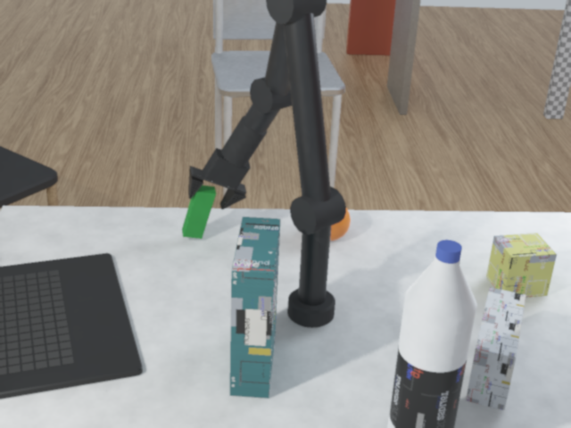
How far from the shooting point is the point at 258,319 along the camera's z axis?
114.6 centimetres

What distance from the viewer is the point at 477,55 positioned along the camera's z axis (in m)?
4.76

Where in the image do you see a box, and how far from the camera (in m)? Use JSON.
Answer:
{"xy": [521, 264], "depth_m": 1.433}

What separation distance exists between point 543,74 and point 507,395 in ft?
11.94

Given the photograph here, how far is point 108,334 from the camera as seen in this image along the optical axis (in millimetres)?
1309

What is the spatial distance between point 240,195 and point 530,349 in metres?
0.56

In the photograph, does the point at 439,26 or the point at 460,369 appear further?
the point at 439,26

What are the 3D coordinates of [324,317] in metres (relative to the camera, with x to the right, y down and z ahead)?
(0.063, 0.168, 1.359)

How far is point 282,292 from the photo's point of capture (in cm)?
145.2

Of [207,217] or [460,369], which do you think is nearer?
[460,369]

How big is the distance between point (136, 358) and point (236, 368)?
17.0cm

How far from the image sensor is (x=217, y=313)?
139.1 centimetres

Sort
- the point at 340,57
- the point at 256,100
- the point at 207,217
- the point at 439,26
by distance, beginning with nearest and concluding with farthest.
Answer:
the point at 256,100, the point at 207,217, the point at 340,57, the point at 439,26

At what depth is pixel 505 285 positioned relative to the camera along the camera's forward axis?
4.759 ft

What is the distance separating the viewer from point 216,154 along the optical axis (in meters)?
1.47

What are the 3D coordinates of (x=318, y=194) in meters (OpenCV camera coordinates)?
(0.049, -0.029, 1.271)

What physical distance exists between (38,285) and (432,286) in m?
0.72

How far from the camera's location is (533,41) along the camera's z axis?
5059mm
